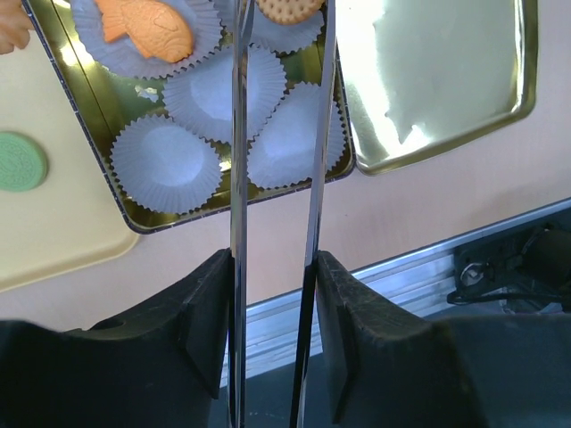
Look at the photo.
how far ahead along the gripper direction is the tin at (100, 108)
[cm] Answer in a sentence.

The tin is 11.4 cm ahead.

fingertips to the white cups under 9 cm? (Y/N)

N

How much left-right adjustment before the fingers are lined up with the tin? [cm] Answer in a sentence.

I'd say 11.4 cm left.

What direction, left or right, puts the gripper in line with the green cookie at (20, 160)? Tell me briefly.

Left, judging by the image.

How far does the orange fish cookie at (147, 28) sit to either side of the jaws? [cm] Tell me briefly.

Should be 8.4 cm left.

fingertips to the orange fish cookie at (147, 28), forward component along the approach axis only? [cm] Answer in a sentence.

I'd say 15.4 cm.

